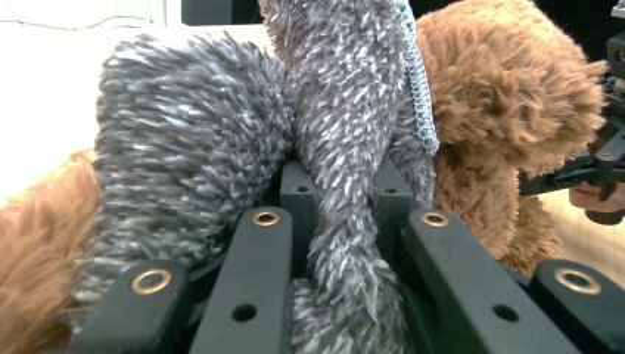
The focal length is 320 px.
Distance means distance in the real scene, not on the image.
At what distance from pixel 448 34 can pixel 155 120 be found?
129 mm

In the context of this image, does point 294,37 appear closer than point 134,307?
No

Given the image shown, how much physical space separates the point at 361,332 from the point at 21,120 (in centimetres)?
29.4

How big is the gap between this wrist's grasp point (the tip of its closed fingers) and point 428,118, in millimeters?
40

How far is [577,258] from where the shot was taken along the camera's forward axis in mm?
275

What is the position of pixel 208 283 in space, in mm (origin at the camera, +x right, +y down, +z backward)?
(-24, 24, -73)

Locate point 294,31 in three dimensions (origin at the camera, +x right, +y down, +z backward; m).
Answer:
(-0.006, -0.045, -0.100)

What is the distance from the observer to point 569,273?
0.061 metres

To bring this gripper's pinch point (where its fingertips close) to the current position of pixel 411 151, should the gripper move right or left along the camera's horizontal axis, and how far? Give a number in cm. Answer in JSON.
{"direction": "right", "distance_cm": 3.0}

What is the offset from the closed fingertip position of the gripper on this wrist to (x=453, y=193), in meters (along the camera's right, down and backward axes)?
(0.066, 0.013, -0.054)

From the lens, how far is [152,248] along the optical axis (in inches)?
3.02

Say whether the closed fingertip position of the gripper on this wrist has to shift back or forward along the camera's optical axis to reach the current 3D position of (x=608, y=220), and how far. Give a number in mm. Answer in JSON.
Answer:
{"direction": "forward", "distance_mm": 161}

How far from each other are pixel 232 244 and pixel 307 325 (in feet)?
0.081

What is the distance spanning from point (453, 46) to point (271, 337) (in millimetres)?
141

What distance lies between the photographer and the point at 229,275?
59 millimetres

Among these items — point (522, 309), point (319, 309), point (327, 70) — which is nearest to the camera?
point (522, 309)

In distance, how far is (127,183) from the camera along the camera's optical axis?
0.077 meters

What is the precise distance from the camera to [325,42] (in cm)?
9.5

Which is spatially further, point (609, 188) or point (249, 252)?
point (609, 188)

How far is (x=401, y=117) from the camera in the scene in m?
0.113

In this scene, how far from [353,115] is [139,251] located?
65mm

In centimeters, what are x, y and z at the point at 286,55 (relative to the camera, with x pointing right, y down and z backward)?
(-0.8, -3.9, -10.3)

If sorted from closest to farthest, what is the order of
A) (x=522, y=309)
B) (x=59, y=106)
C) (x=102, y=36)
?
(x=522, y=309) → (x=59, y=106) → (x=102, y=36)

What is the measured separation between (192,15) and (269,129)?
2.229m

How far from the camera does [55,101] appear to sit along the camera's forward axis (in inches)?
10.42

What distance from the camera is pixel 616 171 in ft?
0.694
